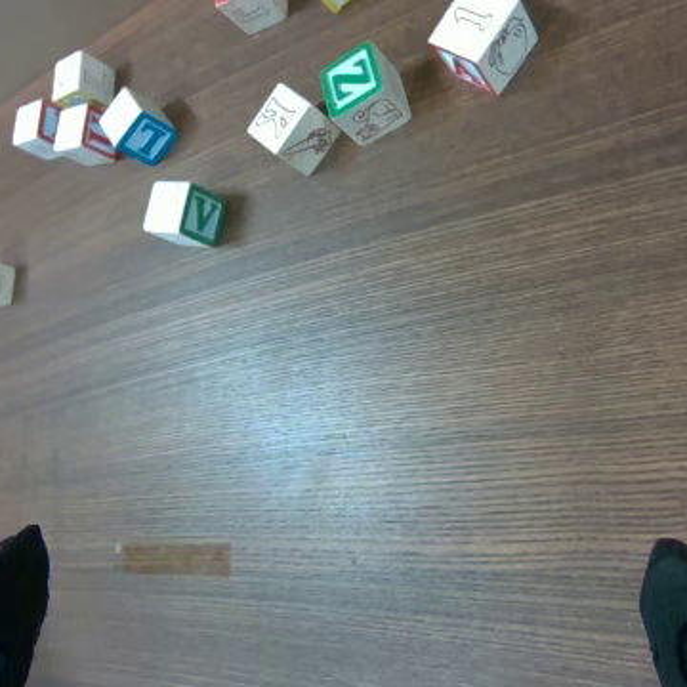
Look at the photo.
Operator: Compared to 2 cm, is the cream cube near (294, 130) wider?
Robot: Yep.
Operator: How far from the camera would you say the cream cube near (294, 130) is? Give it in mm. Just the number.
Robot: 304
